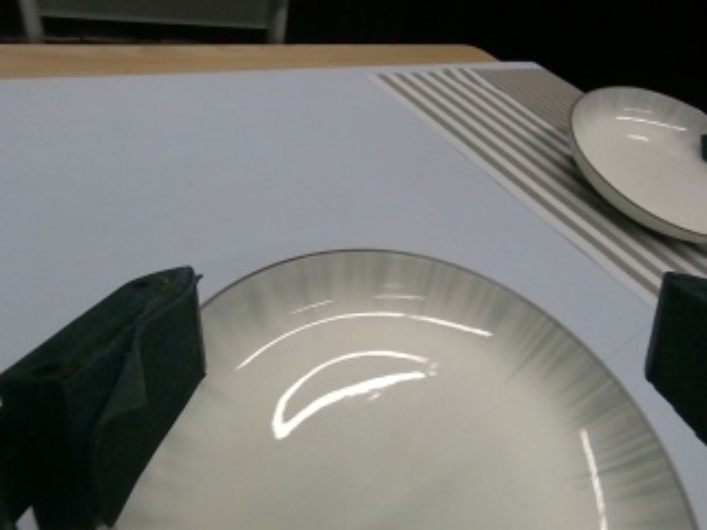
Euclidean distance the plate at pixel column 405, row 407 to pixel column 502, row 440: 42 millimetres
distance camera to pixel column 632, row 310: 291 millimetres
camera-to-pixel column 237, row 182 distance: 295 millimetres
pixel column 252, row 197 / pixel column 235, row 23 distance: 1596 millimetres
pixel column 252, row 197 vs the plate at pixel column 405, row 407 farther: pixel column 252, row 197
camera depth of pixel column 502, row 440: 195 millimetres
closest to lens, pixel column 235, row 23 or pixel column 248, row 239: pixel column 248, row 239
depth of pixel column 246, row 58: 445 millimetres
